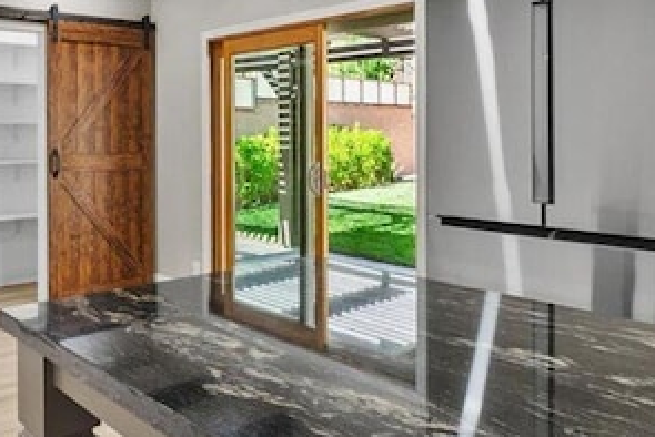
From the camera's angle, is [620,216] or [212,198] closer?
[620,216]

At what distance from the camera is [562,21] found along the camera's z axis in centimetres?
288

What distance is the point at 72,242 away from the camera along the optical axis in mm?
5334

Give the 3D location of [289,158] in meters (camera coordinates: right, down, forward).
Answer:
(-0.27, -0.42, 4.96)

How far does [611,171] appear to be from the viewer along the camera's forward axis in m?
2.83

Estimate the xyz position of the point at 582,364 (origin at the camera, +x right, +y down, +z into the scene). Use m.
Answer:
(0.42, 0.24, 1.36)

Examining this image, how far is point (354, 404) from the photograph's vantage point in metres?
1.11

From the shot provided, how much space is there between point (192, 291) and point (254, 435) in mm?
848

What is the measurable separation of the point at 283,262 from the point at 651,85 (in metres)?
1.44

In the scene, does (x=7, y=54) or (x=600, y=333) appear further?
(x=7, y=54)

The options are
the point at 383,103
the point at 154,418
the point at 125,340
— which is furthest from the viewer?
the point at 383,103

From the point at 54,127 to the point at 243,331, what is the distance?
4.18 m

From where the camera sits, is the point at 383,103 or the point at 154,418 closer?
the point at 154,418

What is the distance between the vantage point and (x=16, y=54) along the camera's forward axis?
19.5ft

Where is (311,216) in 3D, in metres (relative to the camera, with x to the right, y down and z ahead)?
(-0.12, -0.02, 4.83)

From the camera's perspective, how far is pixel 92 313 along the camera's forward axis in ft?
5.05

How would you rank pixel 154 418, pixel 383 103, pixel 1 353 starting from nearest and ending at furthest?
pixel 154 418 → pixel 1 353 → pixel 383 103

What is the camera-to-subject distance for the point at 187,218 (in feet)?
18.4

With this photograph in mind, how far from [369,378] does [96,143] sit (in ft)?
15.3

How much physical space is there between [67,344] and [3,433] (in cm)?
215

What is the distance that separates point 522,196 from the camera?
3.07 metres

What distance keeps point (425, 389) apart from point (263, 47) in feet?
13.5

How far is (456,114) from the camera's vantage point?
3.26 metres
